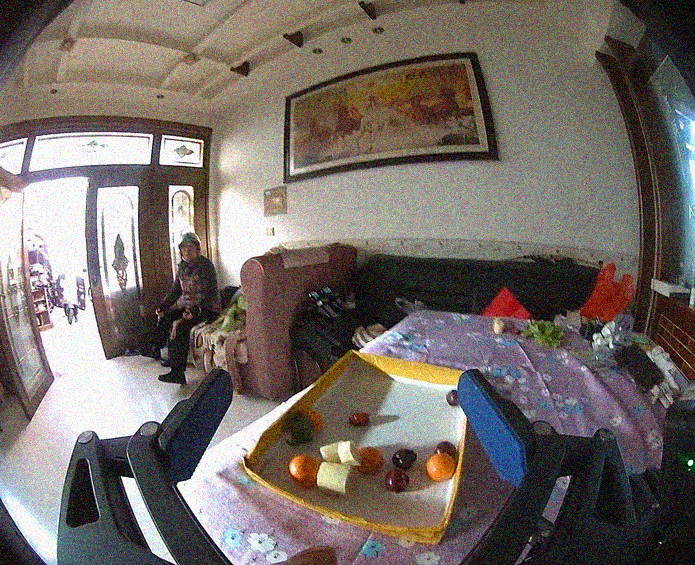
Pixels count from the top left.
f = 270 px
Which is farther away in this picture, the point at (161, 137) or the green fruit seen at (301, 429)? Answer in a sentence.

From the camera's viewpoint, the farther of the point at (161, 137) and the green fruit seen at (301, 429) is the point at (161, 137).

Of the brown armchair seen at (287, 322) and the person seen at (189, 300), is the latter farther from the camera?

Yes

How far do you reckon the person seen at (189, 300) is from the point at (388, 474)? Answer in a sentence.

The vector from the person seen at (189, 300) to the point at (388, 474) has a length of 2.26 m.

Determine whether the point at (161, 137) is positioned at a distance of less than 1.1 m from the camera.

No

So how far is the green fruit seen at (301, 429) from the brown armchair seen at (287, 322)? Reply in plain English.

Straight-line distance, the green fruit seen at (301, 429) to the brown armchair seen at (287, 322): 1.25 m.

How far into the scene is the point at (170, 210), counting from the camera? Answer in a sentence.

The camera depth at the point at (170, 210) is 2.53 m.

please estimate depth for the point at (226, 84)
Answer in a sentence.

Along the camera's viewing axis, the point at (226, 84) is 2.08 m out.

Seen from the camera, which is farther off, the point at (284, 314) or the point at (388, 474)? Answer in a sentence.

Seen from the camera, of the point at (284, 314) and the point at (388, 474) the further one is the point at (284, 314).

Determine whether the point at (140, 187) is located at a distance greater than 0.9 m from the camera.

Yes

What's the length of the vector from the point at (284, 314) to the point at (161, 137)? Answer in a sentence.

The point at (284, 314) and the point at (161, 137) sit about 2.74 m from each other.

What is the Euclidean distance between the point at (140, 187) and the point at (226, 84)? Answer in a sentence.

Measured in 3D, the distance from the point at (140, 187) to the point at (226, 84) is 1.49 m.

